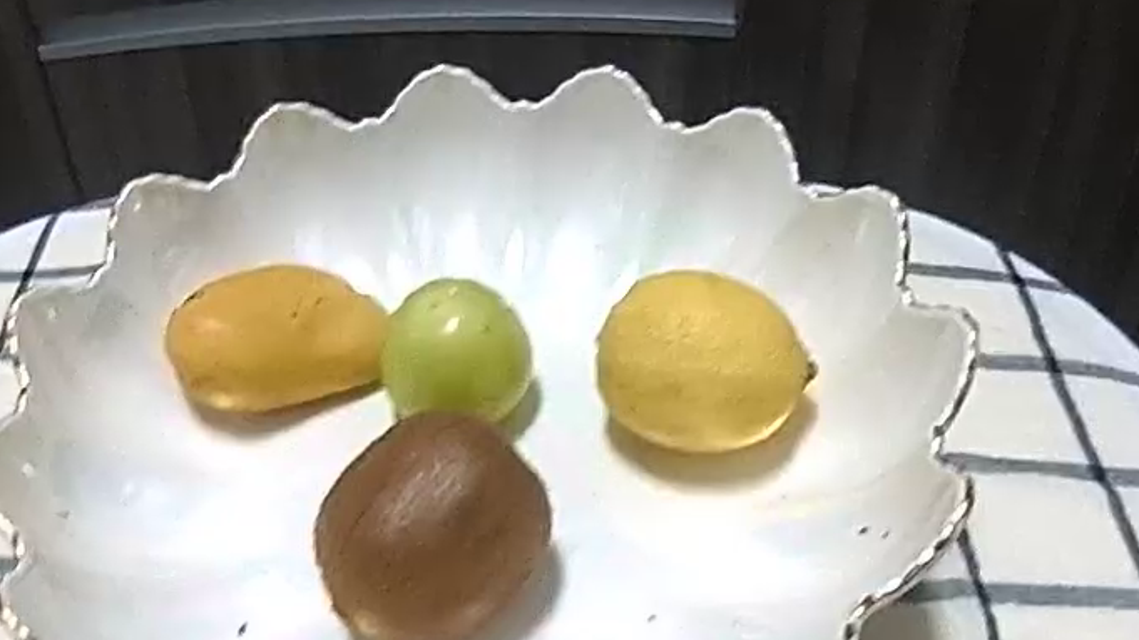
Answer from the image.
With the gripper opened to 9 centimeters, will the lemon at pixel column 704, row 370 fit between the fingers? yes
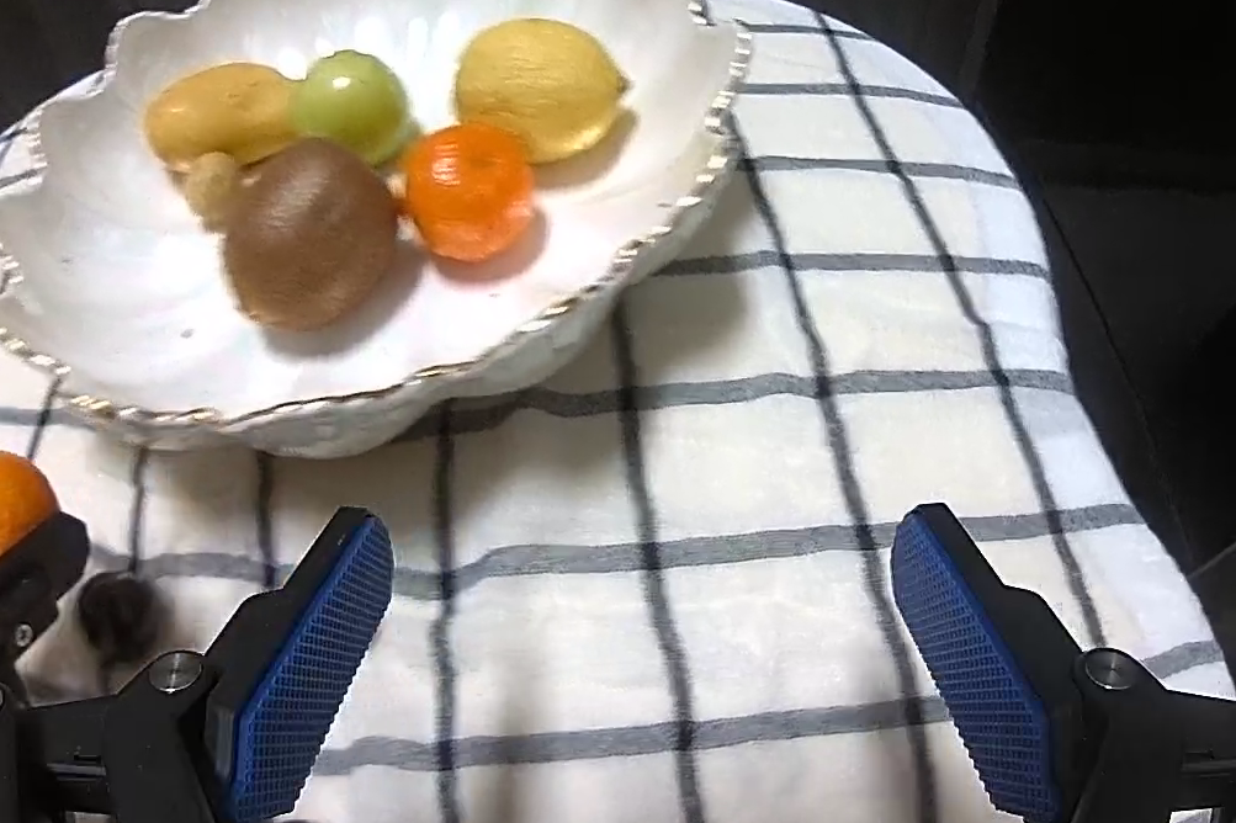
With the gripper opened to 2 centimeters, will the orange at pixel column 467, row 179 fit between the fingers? no
